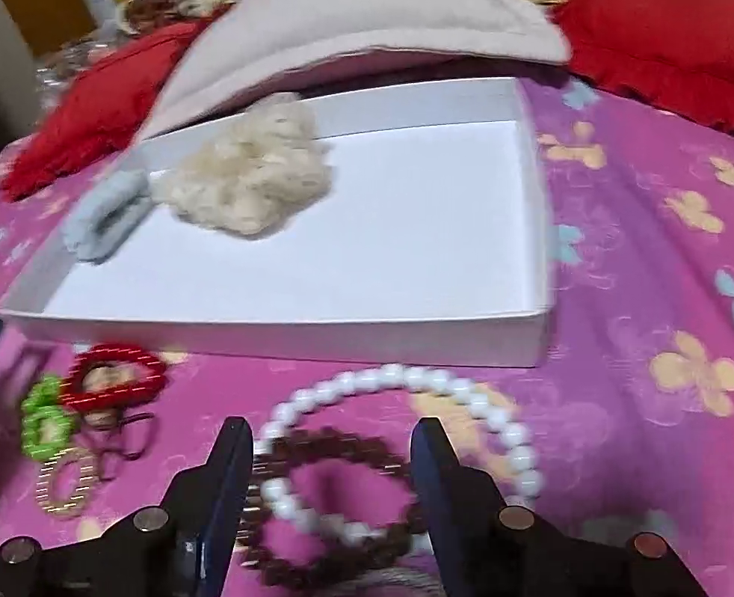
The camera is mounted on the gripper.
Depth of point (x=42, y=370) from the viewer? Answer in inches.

It's roughly 9.5in from the lens.

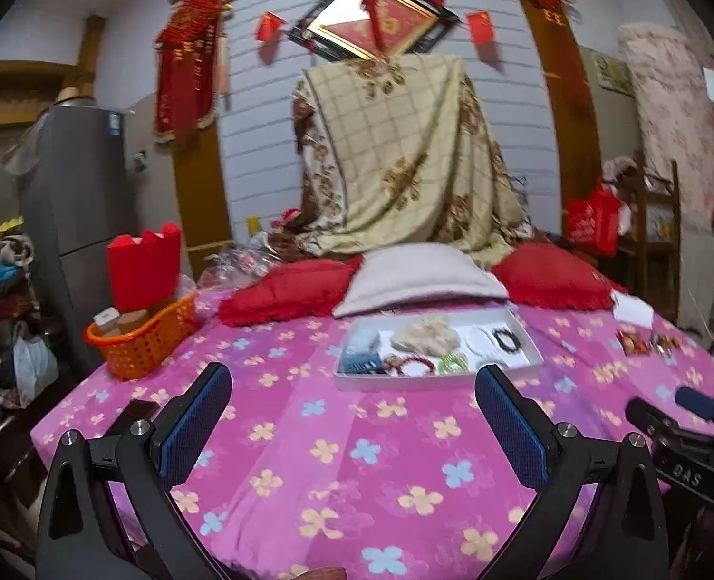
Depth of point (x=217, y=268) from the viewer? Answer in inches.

It's roughly 41.0in from the lens.

